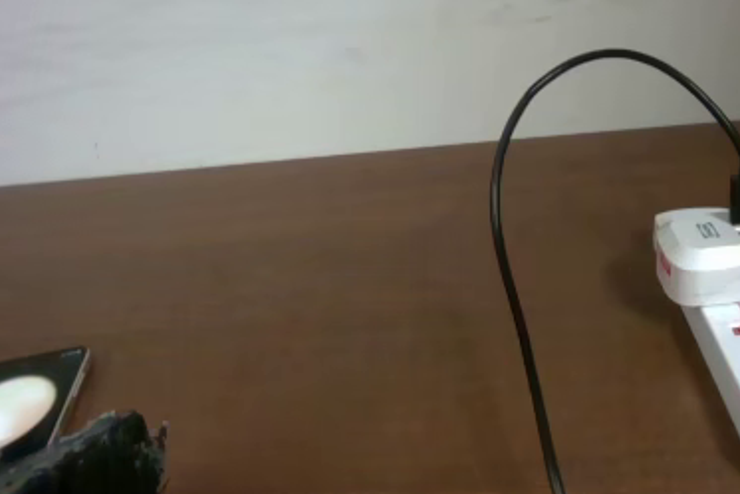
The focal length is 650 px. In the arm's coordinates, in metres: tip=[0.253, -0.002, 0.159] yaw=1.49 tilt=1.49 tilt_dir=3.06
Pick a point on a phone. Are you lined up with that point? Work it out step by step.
Phone: pixel (2, 413)
Going straight down, the gripper lands: below the picture
Gap right in the picture ≈ -0.265 m
Gap up in the picture ≈ 0.181 m
Picture right, in the arm's axes = (cos(yaw), sin(yaw)) = (cos(1.49), sin(1.49)) = (0.081, 0.997)
Picture up, in the arm's axes = (-sin(yaw), cos(yaw)) = (-0.997, 0.081)
Move = gap right × picture right + gap up × picture up = -0.265 × (0.081, 0.997) + 0.181 × (-0.997, 0.081) = (-0.202, -0.250) m
New position = tip + move = (0.253, -0.002) + (-0.202, -0.250) = (0.051, -0.252) m
Distance to move = √((-0.202)² + (-0.250)²) = 0.321 m
Lined up (within 0.02 m)? 0.321 ≥ 0.02, so no
